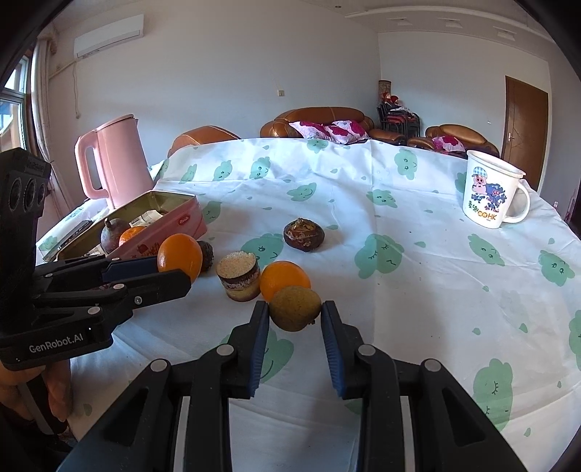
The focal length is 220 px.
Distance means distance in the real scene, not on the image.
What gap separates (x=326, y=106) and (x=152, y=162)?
263.5cm

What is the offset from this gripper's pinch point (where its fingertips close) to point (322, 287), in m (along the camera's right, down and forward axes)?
(0.023, -0.006, 0.049)

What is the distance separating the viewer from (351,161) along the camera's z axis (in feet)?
1.215

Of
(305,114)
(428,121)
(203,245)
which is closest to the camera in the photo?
(203,245)

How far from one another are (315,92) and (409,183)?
3273 mm

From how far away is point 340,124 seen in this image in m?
2.670

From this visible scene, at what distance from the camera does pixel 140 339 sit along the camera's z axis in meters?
0.140

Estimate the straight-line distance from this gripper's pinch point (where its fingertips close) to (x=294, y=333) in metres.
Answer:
0.027

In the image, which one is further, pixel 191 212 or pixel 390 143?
pixel 390 143

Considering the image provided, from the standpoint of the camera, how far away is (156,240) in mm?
206

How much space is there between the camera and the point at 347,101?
10.194 ft

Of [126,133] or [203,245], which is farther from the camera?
[126,133]

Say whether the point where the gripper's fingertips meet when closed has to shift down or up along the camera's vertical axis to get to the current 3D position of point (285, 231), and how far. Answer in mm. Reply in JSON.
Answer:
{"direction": "up", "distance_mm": 55}

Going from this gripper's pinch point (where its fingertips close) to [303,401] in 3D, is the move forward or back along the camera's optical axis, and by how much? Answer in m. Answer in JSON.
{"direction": "back", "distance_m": 0.024}

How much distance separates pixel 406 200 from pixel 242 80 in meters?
2.763

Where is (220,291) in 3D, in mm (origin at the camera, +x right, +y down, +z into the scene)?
(-63, 36, 184)

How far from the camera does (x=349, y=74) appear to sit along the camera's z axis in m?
2.877

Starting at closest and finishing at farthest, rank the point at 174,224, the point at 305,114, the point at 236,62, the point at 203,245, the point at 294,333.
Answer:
1. the point at 294,333
2. the point at 203,245
3. the point at 174,224
4. the point at 236,62
5. the point at 305,114

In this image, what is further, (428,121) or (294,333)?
(428,121)

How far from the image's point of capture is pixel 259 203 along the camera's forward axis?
321 millimetres

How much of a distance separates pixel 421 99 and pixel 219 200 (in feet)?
14.792

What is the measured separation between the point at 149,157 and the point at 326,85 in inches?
108.06

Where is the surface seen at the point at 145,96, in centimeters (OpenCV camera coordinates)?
(-153.5, -159.5, 151.2)

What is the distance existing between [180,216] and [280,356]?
18.6 centimetres

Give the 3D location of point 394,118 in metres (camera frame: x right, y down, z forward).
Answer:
(1.783, -2.309, 3.130)

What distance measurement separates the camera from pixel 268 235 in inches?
9.79

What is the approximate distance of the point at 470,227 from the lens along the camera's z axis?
0.237 m
